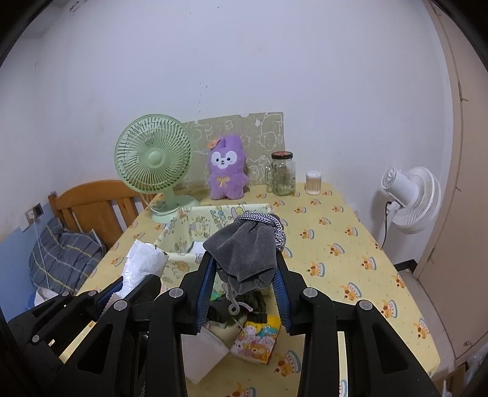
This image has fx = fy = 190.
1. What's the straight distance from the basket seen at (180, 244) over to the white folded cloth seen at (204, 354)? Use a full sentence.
A straight line from the basket seen at (180, 244) to the white folded cloth seen at (204, 354) would be 229 millimetres long.
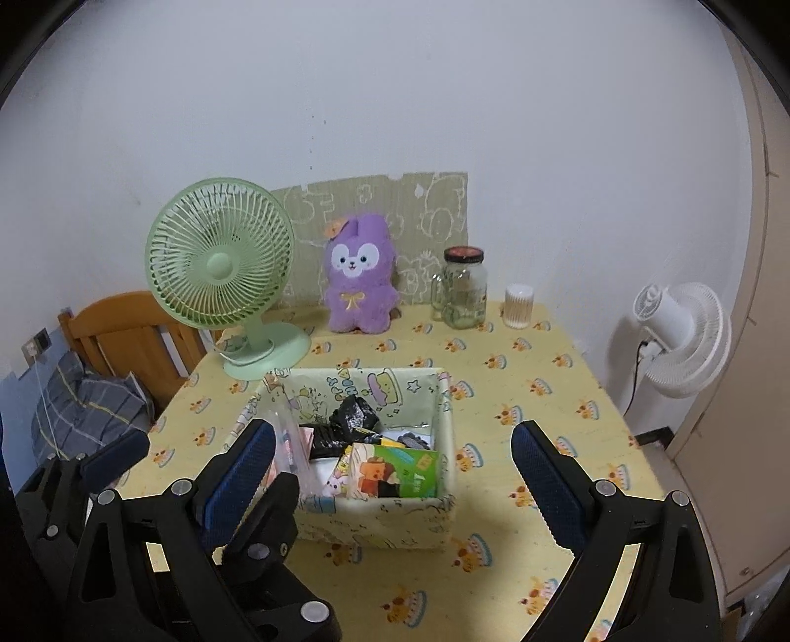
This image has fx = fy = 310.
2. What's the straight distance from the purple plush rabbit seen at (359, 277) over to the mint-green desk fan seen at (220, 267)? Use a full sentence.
A straight line from the purple plush rabbit seen at (359, 277) to the mint-green desk fan seen at (220, 267) would be 254 millimetres long.
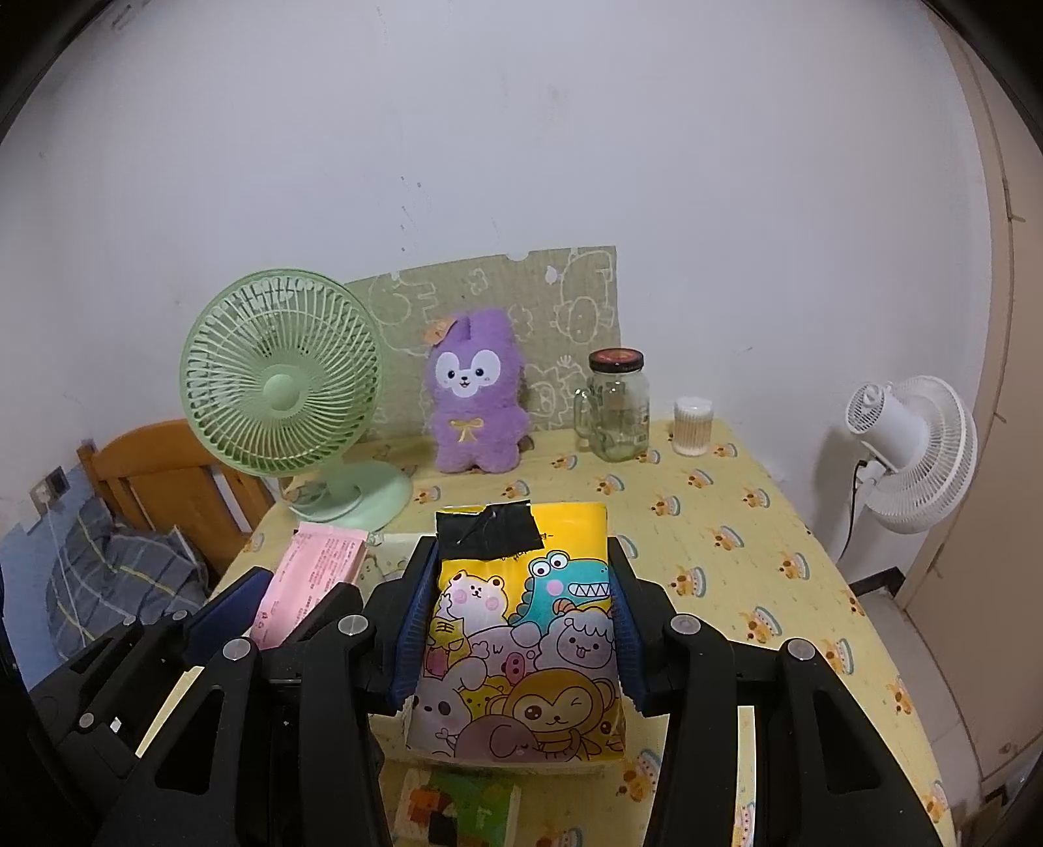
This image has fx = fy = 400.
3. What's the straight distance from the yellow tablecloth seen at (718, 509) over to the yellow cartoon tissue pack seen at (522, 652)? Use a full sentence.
A straight line from the yellow tablecloth seen at (718, 509) to the yellow cartoon tissue pack seen at (522, 652) would be 402 millimetres long.
